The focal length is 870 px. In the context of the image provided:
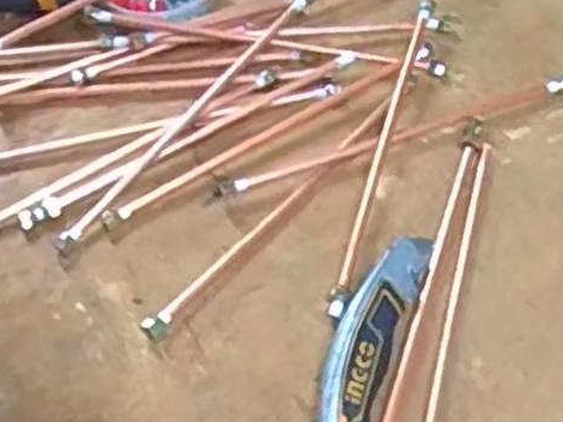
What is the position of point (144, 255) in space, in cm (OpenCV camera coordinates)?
(-10.2, 3.4, 64.5)

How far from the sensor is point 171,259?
2.105 ft

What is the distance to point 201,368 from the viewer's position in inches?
23.50

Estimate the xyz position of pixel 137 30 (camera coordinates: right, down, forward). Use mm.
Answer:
(-123, -154, 726)

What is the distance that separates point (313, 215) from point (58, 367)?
217 millimetres

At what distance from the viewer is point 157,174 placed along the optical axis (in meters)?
0.675

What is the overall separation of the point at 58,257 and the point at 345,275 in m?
0.214

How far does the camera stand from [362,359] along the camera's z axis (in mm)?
576

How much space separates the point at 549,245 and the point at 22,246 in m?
0.391

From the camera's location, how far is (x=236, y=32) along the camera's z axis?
2.479 feet

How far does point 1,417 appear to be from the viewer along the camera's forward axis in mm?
577

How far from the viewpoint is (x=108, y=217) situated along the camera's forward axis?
656mm

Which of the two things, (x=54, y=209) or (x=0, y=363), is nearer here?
(x=0, y=363)

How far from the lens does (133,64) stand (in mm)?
731

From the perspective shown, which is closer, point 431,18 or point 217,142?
point 217,142

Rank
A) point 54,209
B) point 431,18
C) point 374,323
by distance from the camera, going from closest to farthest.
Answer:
point 374,323 < point 54,209 < point 431,18

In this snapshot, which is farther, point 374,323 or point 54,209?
point 54,209

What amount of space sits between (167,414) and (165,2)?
1.238 feet

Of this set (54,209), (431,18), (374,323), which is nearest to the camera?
(374,323)

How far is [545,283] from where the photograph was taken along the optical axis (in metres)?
0.634

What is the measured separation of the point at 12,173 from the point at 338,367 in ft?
0.999

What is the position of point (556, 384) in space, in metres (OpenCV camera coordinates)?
(0.179, 0.113, 0.591)

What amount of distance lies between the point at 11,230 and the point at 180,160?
0.142 m
